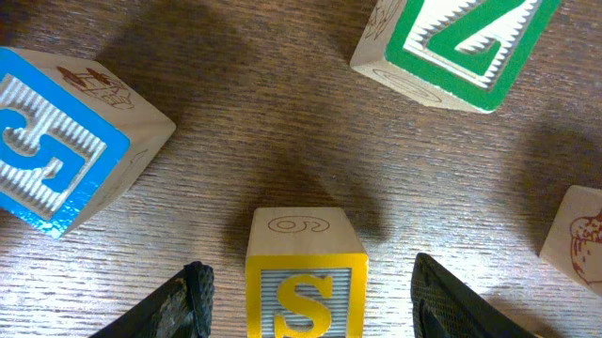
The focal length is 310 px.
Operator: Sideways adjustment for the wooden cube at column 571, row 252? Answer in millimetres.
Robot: 91 millimetres to the right
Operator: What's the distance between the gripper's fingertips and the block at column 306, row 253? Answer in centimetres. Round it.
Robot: 3 centimetres
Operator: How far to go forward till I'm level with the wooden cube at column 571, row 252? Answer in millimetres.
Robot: 8 millimetres
